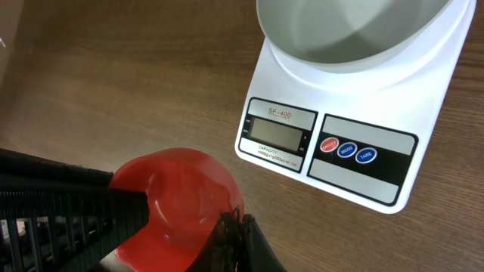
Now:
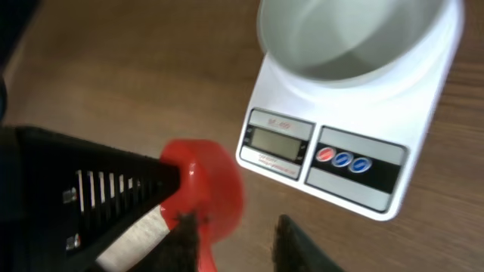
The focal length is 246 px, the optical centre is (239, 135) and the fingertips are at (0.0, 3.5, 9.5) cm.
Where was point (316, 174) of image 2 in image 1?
[319, 166]
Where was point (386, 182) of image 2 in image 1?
[393, 173]
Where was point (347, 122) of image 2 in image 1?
[352, 111]
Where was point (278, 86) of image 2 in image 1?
[279, 73]
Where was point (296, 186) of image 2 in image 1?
[299, 178]
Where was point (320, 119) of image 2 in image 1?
[323, 108]
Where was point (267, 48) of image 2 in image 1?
[264, 32]
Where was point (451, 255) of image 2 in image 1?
[463, 249]
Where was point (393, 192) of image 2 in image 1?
[403, 183]
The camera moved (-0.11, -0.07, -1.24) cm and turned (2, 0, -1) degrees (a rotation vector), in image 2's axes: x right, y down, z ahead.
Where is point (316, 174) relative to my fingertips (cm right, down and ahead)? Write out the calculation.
Same point in image 1: (319, 166)
Lens distortion: small
With the camera's turn undone = (319, 166) rotated by (-2, 0, 1) degrees = (319, 176)
Parallax in x = 319 - 316 = 3 px, too small to triangulate
Depth ≈ 21.9 cm
Right of the camera = (x - centre x) * depth / focal length = (316 - 239) * 21.9 / 246 = 6.9 cm
Down from the camera = (y - centre y) * depth / focal length = (174 - 135) * 21.9 / 246 = 3.5 cm
Offset = (right, down, depth) - fingertips = (6.9, 3.5, 21.9) - (0.0, 3.5, 9.5) = (6.9, 0.0, 12.4) cm
Would the fingertips close on that exact spot? no
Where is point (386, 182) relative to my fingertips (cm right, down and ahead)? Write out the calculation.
Same point in image 1: (393, 173)
Lens distortion: small
With the camera's turn undone = (393, 173) rotated by (-2, 0, 1) degrees = (393, 185)
Parallax in x = 393 - 386 = 7 px, too small to triangulate
Depth ≈ 19.0 cm
Right of the camera = (x - centre x) * depth / focal length = (386 - 239) * 19.0 / 246 = 11.4 cm
Down from the camera = (y - centre y) * depth / focal length = (182 - 135) * 19.0 / 246 = 3.6 cm
Offset = (right, down, depth) - fingertips = (11.4, 3.6, 19.0) - (0.0, 3.5, 9.5) = (11.4, 0.1, 9.5) cm
Would the fingertips close on that exact spot? no
